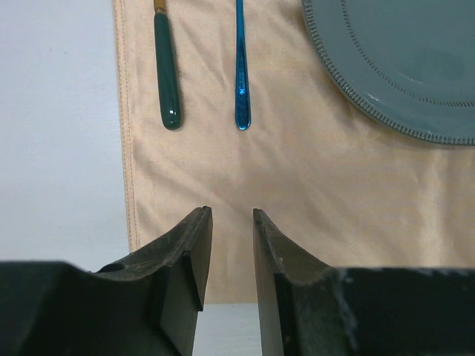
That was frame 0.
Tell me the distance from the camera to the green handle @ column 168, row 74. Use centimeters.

About 20.5 centimetres

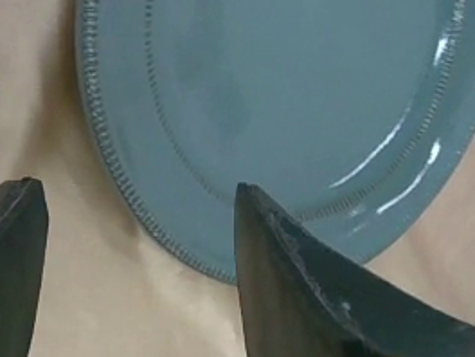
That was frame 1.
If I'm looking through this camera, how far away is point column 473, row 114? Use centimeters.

About 34.8 centimetres

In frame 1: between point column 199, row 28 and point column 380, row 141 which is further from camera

Point column 380, row 141

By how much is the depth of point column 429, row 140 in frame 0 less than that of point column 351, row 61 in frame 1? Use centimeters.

10.9 centimetres

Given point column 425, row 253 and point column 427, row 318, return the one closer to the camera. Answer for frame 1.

Point column 427, row 318

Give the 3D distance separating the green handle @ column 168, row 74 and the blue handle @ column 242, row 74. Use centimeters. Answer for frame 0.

About 5.3 centimetres

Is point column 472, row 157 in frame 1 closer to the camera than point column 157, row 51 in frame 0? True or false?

False

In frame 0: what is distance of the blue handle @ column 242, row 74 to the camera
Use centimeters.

About 21.0 centimetres

